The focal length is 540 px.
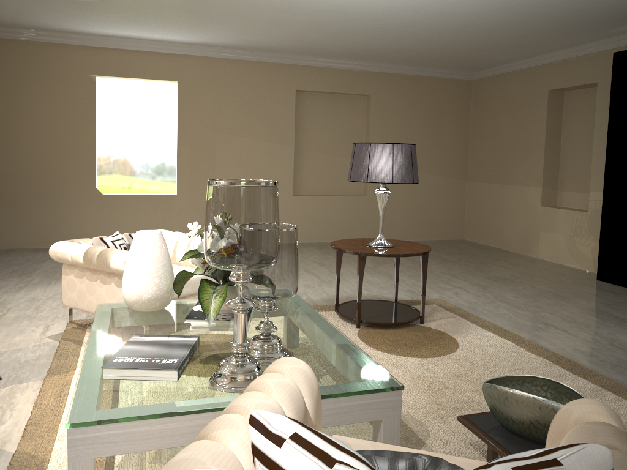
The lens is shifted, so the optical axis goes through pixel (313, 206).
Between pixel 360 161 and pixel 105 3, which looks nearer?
pixel 360 161

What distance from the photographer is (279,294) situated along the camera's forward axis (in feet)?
6.46

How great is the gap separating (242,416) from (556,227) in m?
5.74

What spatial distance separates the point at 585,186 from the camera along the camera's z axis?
5.97 m

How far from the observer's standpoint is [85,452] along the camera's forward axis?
1.54 meters

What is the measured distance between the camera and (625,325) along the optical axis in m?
3.71

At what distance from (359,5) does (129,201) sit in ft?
11.4

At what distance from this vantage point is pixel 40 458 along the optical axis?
1873 mm

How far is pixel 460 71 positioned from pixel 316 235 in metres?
3.02

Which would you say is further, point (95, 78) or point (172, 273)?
point (95, 78)

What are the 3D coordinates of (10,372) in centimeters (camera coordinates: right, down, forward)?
(-147, 81, 263)

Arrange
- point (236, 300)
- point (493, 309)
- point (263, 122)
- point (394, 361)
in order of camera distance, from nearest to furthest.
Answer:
point (236, 300) → point (394, 361) → point (493, 309) → point (263, 122)

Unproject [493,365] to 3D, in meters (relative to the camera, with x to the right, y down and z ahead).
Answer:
(0.95, 0.84, 2.86)

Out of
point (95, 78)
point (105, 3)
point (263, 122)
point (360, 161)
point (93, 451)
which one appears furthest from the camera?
point (263, 122)

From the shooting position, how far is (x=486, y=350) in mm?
3102

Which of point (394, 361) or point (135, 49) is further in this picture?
point (135, 49)

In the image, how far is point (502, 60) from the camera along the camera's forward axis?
6.72 m

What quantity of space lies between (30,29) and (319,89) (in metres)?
3.32

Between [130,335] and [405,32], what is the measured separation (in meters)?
4.94

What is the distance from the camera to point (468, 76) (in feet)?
24.7

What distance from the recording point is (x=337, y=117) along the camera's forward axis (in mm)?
7165

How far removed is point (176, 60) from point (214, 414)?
17.7 ft

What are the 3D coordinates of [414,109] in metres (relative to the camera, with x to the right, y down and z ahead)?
(1.36, -1.31, 7.34)
